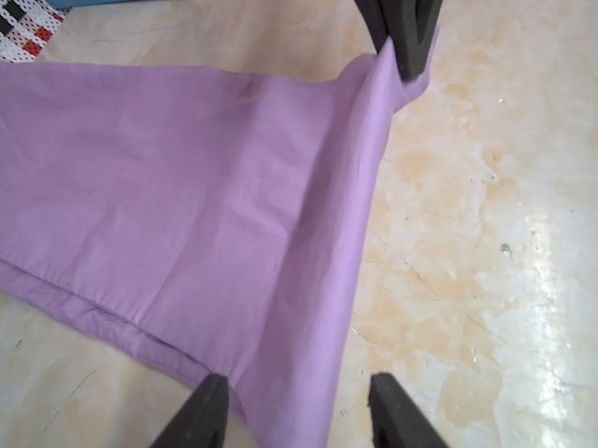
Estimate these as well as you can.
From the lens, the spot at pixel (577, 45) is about 9.2 in away.
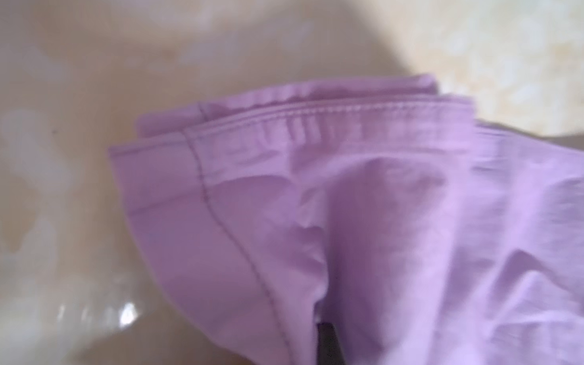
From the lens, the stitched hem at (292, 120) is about 3.1 in away.
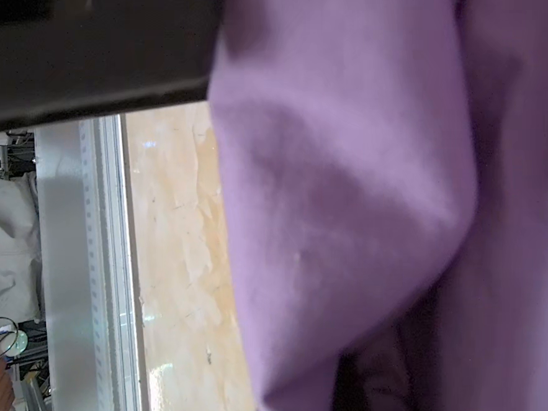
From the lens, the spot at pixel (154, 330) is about 10.5 in away.
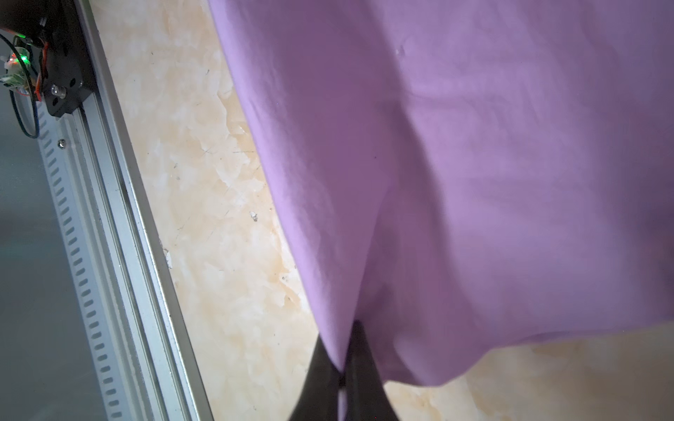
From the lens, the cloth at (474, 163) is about 4.5 in away.
